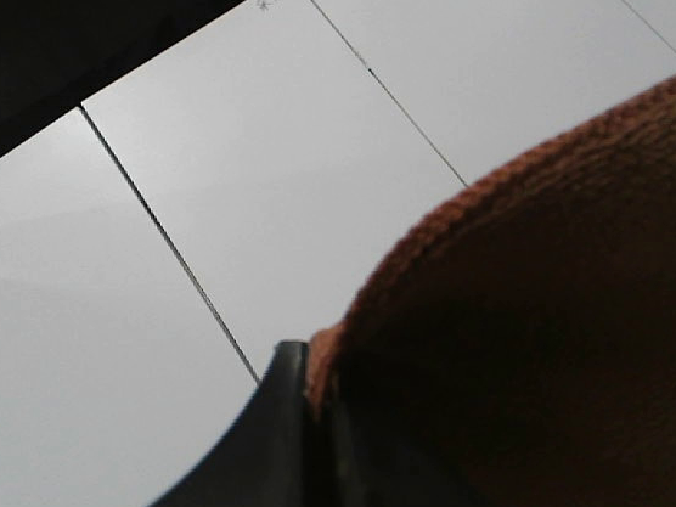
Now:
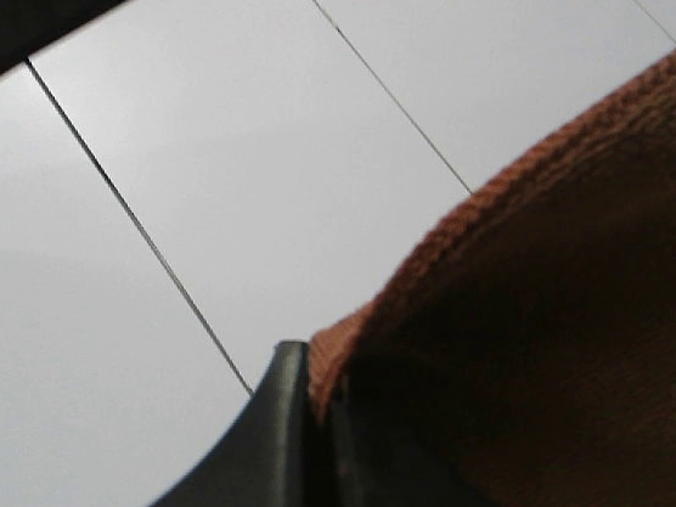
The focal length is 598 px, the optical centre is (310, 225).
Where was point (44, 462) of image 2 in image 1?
[92, 490]
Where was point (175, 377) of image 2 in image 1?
[217, 408]
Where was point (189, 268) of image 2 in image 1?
[229, 301]
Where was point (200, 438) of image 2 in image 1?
hidden
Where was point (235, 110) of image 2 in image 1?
[273, 148]
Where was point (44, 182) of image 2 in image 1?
[94, 220]
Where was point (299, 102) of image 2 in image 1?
[335, 140]
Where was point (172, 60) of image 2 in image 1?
[213, 102]
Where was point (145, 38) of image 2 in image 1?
[188, 82]
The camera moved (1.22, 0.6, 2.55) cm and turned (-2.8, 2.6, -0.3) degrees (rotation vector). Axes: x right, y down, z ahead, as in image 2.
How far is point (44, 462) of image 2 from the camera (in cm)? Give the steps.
Same point in image 1: (92, 490)
Lens distortion: small
Corrected for the turn = (92, 490) rotated by (2.8, -2.6, 0.3) degrees = (64, 459)
Shift in x = 64 - 44 = 20 px
Pixels from centre = 64 - 310 = -246 px
Depth = (focal length × move right - pixels from centre × move ahead) / shift = (598 × 1.22 - (-246) × 2.55) / 20 = (729.56 - (-627.3)) / 20 = 1356.86 / 20 = 67.8 cm
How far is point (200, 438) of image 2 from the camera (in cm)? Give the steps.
Same point in image 1: hidden, so can't triangulate
Depth ≈ 70.3 cm
